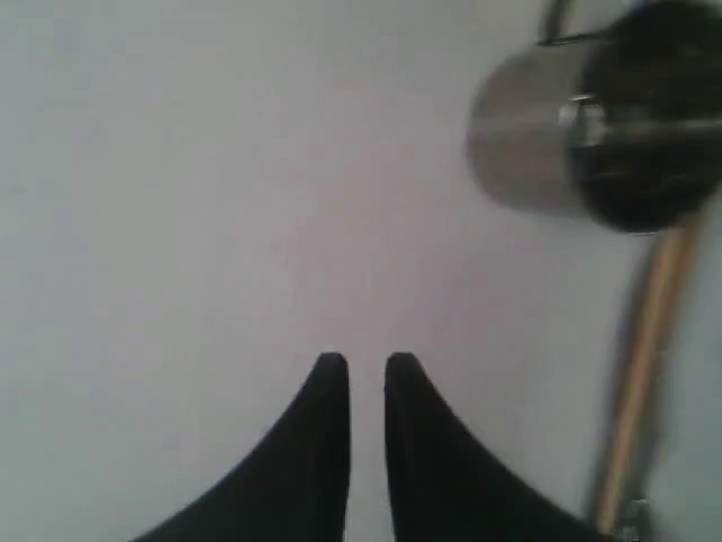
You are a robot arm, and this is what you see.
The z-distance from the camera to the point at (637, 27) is 208 millimetres.
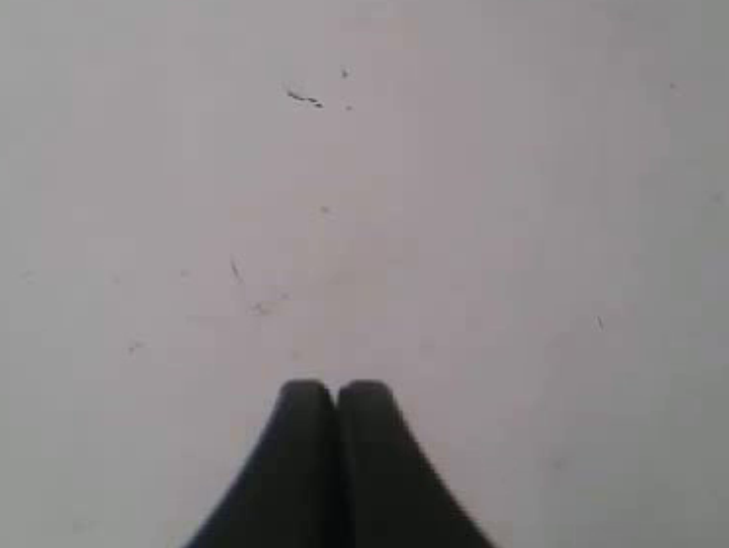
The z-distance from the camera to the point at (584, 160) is 279 millimetres.
